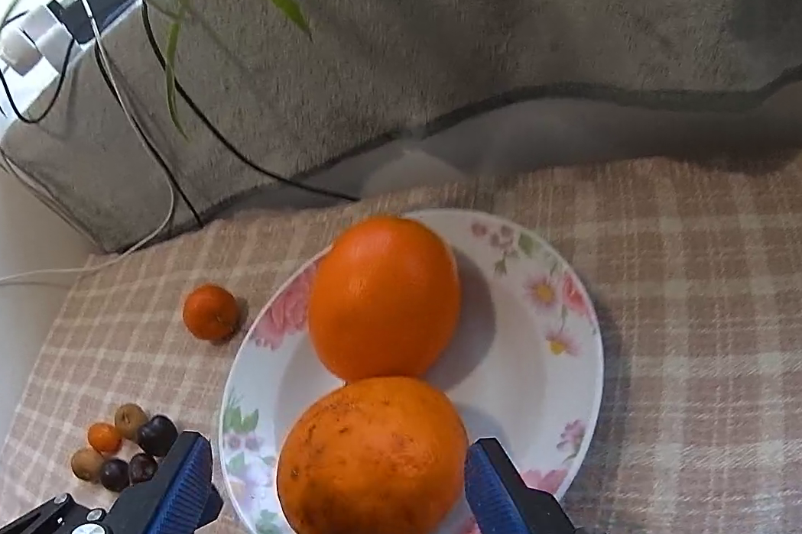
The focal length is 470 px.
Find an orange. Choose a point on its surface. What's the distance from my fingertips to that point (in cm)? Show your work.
Where the fingertips would meet: at (336, 451), depth ≈ 12.9 cm
Orange: at (387, 286), depth ≈ 18.0 cm
Forward = object depth − fingertip depth = 18.0 − 12.9 = 5.1 cm
Right of the fingertips ≈ 2.0 cm
Down from the fingertips ≈ -5.0 cm
Distance = √(forward² + right² + down²) = √(5.1² + 2.0² + (-5.0)²) = 7.4 cm
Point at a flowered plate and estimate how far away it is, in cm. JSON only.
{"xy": [518, 369], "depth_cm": 18.5}
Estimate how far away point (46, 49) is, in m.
0.294
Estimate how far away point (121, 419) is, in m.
0.308
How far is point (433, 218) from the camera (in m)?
0.229
